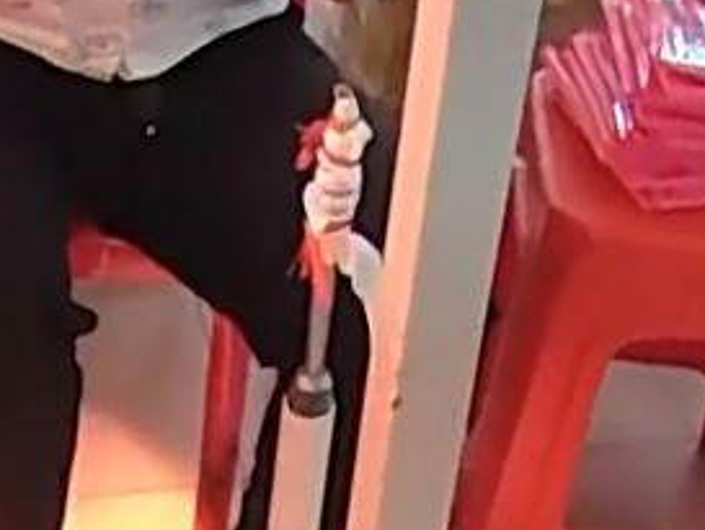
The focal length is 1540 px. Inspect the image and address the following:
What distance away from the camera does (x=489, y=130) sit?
67.3 cm

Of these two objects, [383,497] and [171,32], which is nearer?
[383,497]

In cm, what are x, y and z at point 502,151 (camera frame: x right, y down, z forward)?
(6.7, -5.1, 68.8)

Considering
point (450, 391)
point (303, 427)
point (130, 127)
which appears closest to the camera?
point (450, 391)

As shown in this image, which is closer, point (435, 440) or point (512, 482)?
point (435, 440)

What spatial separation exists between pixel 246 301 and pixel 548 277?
10.24 inches

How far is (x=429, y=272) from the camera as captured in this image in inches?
27.37

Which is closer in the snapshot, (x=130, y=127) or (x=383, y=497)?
(x=383, y=497)

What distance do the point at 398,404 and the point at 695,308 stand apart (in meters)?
0.549

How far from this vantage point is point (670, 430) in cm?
169.8

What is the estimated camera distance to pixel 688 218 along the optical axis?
1.202m

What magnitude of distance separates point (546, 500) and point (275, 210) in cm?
36.3

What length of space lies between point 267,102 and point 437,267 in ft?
1.495

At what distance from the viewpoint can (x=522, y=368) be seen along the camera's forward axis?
4.160ft

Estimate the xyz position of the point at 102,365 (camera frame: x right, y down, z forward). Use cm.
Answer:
(-23.6, 9.4, 146.5)

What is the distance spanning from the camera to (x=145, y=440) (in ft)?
4.981

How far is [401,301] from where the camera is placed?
718mm

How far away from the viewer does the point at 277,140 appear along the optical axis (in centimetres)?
111.9

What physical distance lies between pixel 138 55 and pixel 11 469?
293mm

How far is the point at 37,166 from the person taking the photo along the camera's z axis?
40.75 inches

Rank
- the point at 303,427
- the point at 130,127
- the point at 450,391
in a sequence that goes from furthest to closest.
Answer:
the point at 130,127 → the point at 303,427 → the point at 450,391

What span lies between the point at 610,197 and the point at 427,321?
1.655 ft

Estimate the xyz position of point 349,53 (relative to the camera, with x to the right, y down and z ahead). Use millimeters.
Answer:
(-3, -268, 1945)
